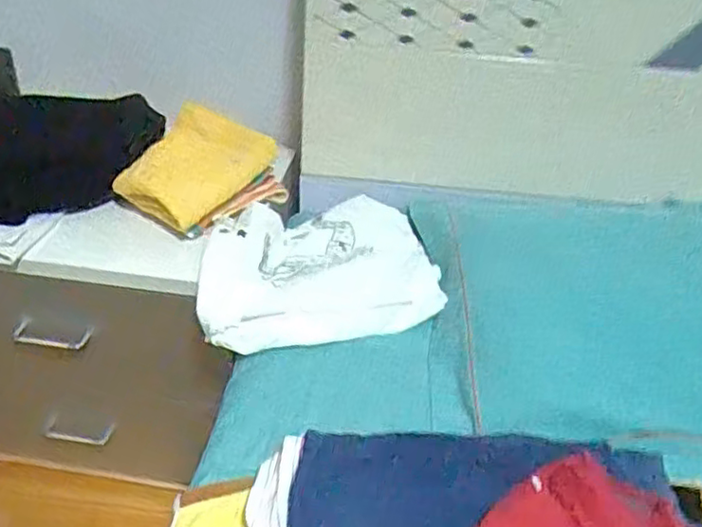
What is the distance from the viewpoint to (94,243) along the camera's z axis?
2.969 feet

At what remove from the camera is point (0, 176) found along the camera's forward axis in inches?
51.53

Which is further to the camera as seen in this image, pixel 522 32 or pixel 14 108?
pixel 14 108

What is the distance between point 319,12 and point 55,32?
18.15 inches

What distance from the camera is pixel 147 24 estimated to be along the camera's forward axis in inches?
38.15

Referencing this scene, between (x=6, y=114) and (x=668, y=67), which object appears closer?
(x=668, y=67)

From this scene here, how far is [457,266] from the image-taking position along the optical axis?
88.2 cm

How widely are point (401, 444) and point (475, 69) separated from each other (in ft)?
2.170

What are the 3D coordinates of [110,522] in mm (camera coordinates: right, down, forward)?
(-397, 429, 1088)

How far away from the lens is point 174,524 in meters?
0.605

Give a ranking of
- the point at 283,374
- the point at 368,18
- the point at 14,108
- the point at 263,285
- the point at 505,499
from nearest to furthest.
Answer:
1. the point at 505,499
2. the point at 283,374
3. the point at 263,285
4. the point at 368,18
5. the point at 14,108

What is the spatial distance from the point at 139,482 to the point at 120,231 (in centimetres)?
48.4

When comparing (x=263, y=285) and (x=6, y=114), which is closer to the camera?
(x=263, y=285)

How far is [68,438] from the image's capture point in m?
1.049

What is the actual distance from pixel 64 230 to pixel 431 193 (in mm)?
530

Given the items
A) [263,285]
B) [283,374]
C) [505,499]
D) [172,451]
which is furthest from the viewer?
[172,451]

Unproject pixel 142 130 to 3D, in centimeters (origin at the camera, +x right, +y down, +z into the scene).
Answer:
(-35.6, -22.8, 112.4)

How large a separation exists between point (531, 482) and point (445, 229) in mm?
453

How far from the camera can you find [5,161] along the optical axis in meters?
1.289

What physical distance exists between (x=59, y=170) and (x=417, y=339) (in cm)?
86.4

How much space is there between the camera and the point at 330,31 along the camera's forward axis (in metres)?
1.011

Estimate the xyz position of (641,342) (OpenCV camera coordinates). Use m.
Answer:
(0.339, 0.092, 0.767)

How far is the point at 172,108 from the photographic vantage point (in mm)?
1030
